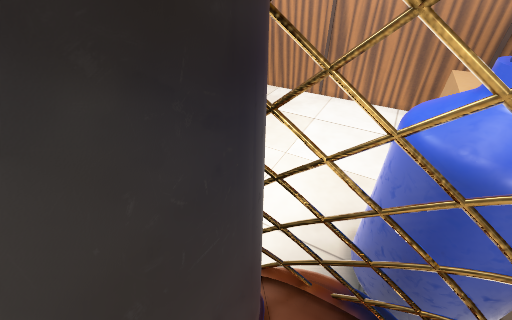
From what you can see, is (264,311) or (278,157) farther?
(278,157)

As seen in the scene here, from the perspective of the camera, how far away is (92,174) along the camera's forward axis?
71 millimetres

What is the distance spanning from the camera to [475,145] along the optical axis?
35.9cm

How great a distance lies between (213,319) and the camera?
0.625 ft

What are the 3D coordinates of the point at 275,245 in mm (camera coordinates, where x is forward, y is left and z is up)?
(771, -63, -275)

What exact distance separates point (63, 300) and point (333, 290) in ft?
1.603

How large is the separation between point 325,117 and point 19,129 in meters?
1.588

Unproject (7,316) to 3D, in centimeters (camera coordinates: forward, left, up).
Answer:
(6.3, 6.5, -4.1)

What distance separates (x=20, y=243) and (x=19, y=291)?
14mm

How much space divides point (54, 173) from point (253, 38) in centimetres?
10.8

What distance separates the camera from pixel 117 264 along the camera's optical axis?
0.089m

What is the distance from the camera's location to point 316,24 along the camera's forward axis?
1.629 m

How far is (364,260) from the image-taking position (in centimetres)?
34.1

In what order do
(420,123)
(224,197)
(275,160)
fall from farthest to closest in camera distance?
(275,160) > (420,123) > (224,197)

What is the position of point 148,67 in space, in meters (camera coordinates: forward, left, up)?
(0.076, 0.034, 0.029)

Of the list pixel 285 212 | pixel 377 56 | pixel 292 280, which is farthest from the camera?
pixel 377 56

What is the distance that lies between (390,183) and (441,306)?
0.263 meters

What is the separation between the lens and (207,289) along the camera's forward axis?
0.164 m

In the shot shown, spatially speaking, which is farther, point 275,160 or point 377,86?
point 377,86

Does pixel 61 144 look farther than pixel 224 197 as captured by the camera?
No

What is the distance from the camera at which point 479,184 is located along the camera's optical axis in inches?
13.59

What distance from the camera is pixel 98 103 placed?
0.066 metres

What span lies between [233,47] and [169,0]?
0.040 metres
